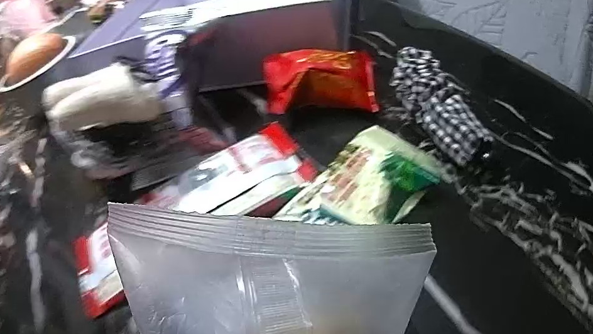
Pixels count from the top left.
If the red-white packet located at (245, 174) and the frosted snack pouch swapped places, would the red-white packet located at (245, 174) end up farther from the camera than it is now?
no

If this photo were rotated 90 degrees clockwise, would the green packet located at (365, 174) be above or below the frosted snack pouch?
below

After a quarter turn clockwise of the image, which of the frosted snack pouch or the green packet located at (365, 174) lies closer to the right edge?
the green packet

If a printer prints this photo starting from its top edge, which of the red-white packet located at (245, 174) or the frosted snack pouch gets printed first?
the red-white packet

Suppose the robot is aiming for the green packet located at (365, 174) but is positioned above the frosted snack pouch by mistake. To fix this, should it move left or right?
right

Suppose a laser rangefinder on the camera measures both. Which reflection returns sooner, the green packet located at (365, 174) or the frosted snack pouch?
the frosted snack pouch

